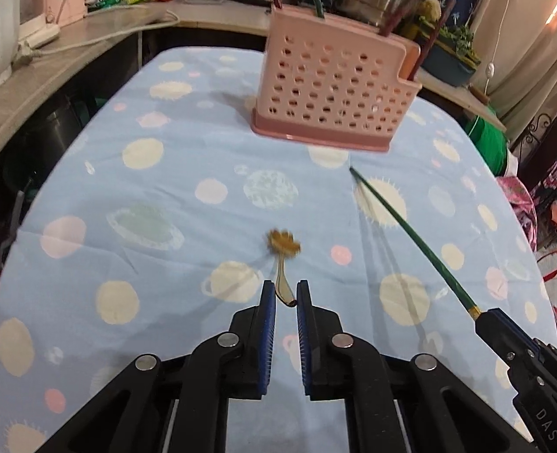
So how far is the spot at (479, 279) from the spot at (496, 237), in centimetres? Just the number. 10.5
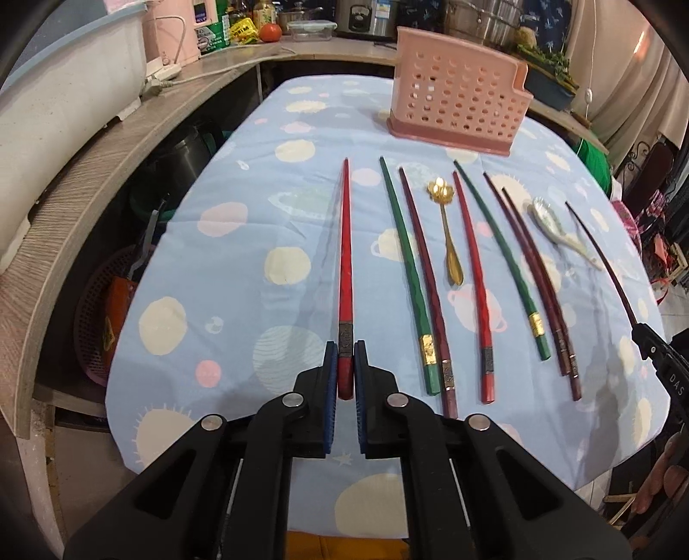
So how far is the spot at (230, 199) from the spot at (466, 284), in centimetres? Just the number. 22.5
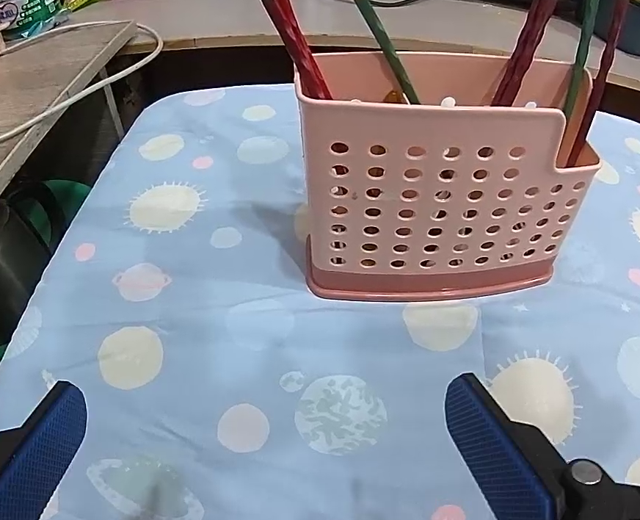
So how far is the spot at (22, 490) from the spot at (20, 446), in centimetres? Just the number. 0.9
